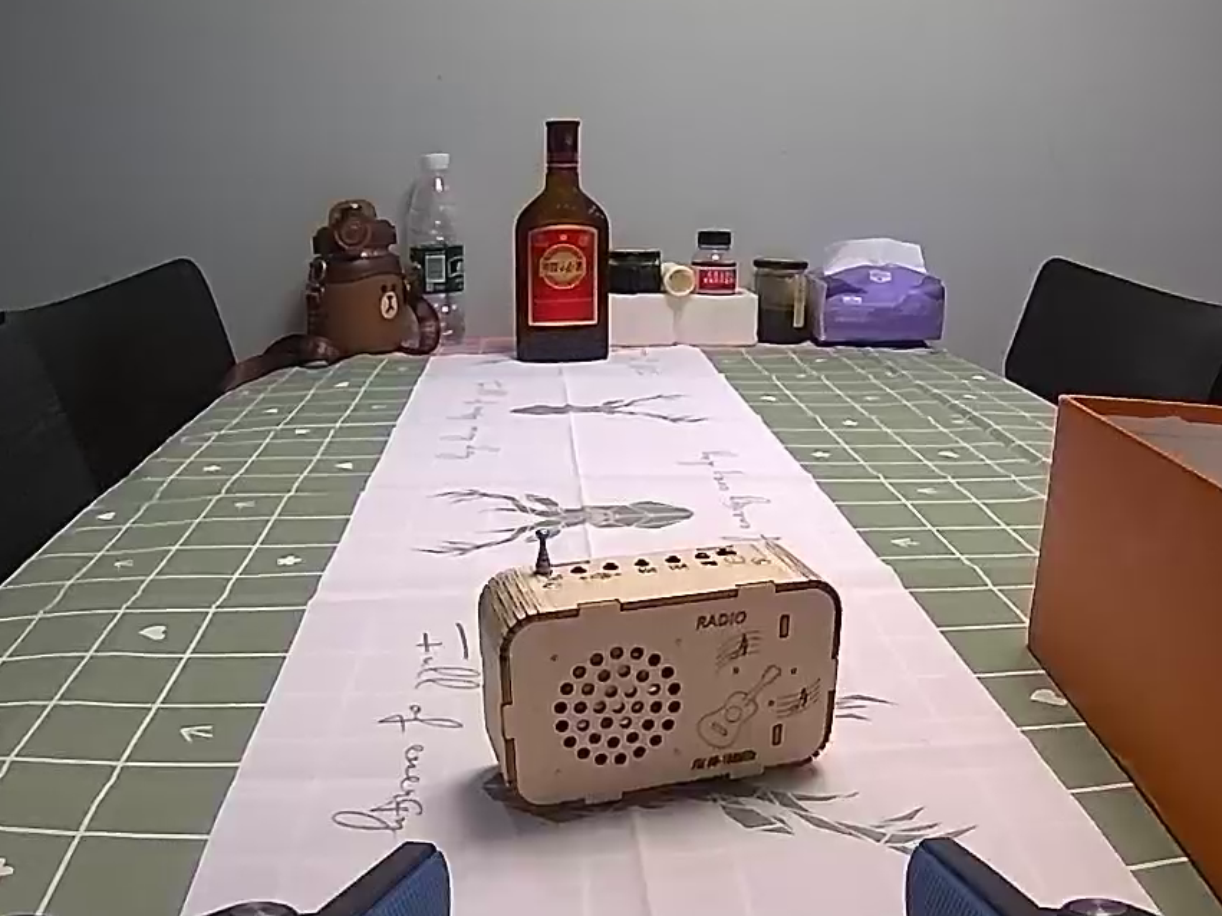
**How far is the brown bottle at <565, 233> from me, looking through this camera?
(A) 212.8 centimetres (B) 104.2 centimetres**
B

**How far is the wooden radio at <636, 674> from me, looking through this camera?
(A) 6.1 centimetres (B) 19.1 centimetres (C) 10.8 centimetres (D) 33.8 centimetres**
D

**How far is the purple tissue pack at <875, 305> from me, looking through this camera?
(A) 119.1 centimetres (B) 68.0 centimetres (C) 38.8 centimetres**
A

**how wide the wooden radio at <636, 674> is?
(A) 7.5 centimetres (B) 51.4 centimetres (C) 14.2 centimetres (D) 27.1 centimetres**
A

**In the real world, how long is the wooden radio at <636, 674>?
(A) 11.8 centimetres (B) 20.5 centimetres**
A

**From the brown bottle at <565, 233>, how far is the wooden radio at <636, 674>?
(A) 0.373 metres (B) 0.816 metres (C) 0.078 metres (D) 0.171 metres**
B

